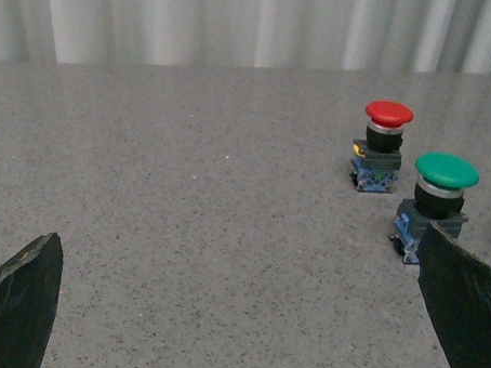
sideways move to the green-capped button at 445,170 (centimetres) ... 16 right
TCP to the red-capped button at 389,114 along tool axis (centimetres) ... 24
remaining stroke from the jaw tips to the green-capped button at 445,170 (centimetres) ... 16
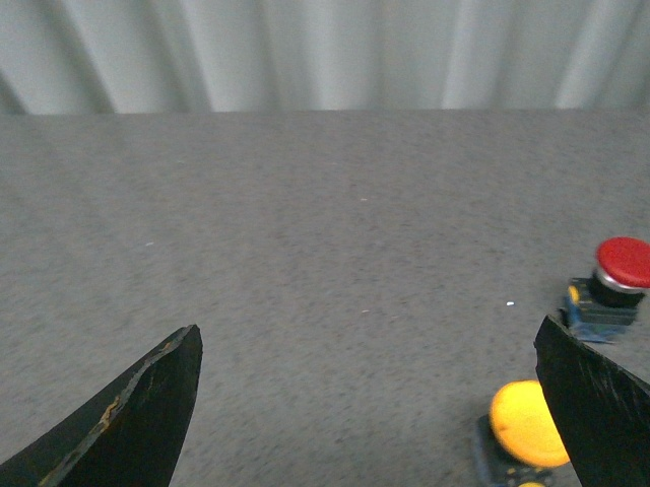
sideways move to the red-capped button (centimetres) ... 17 right
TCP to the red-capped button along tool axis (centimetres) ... 13
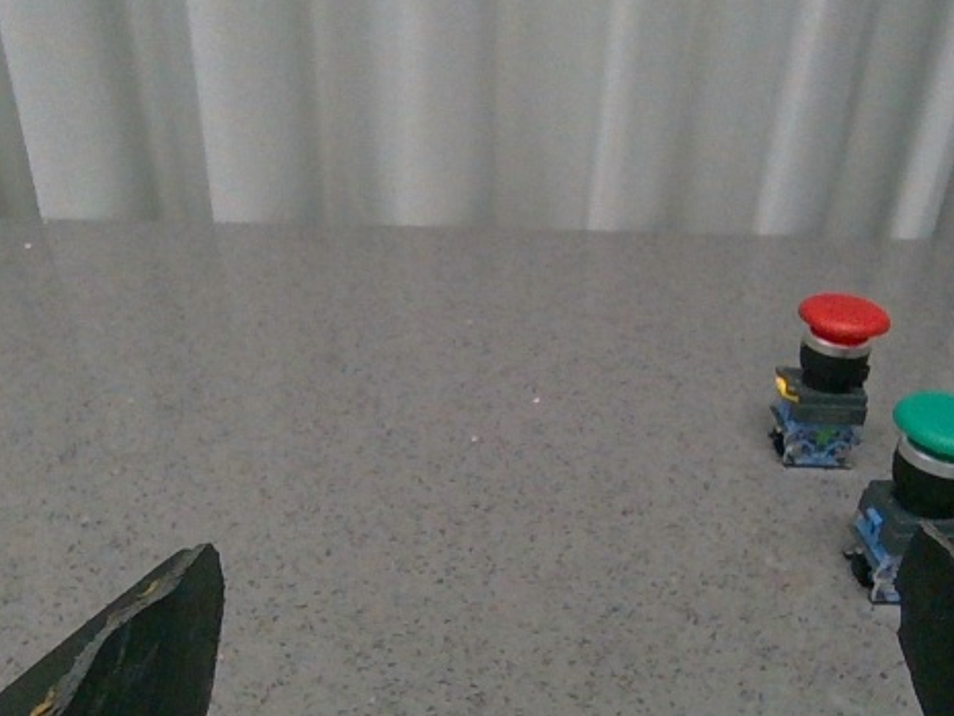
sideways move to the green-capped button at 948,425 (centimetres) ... 16 right
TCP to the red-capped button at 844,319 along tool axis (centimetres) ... 24
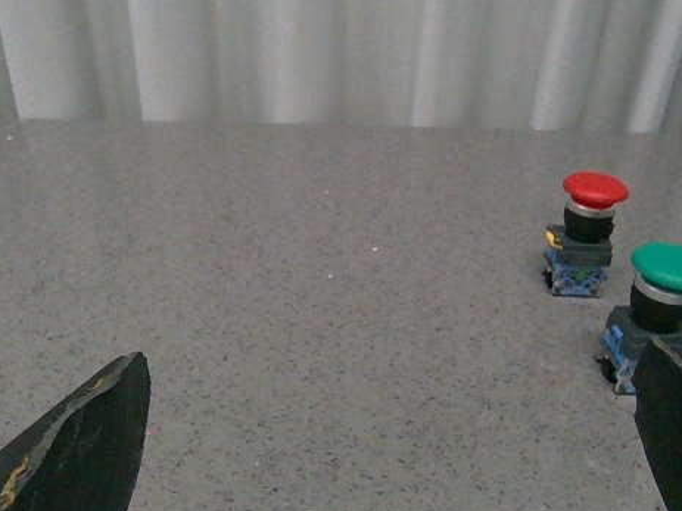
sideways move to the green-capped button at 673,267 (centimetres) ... 16 right
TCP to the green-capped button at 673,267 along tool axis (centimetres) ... 16
